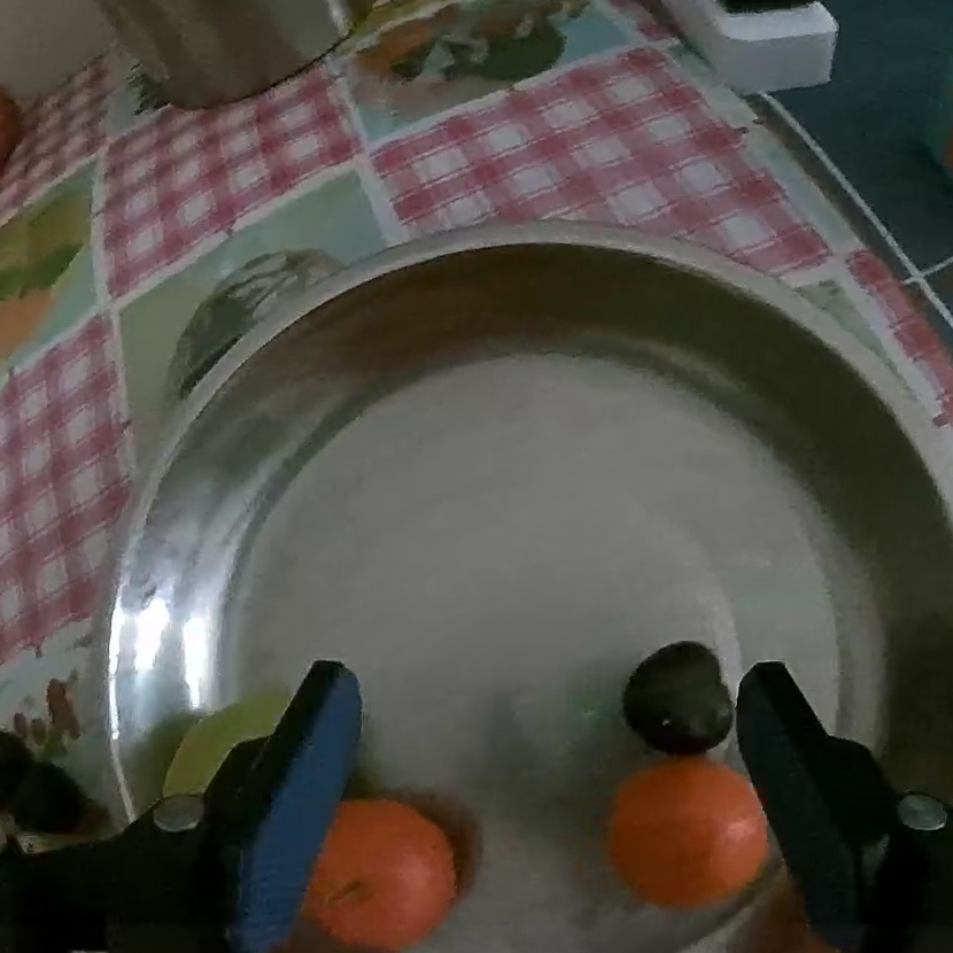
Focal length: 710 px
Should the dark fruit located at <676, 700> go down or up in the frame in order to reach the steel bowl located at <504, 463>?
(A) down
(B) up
(B)
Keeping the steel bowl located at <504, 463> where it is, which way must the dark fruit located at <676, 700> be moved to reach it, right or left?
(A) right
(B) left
(B)
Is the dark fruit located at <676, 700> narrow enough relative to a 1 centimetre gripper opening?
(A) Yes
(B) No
(B)
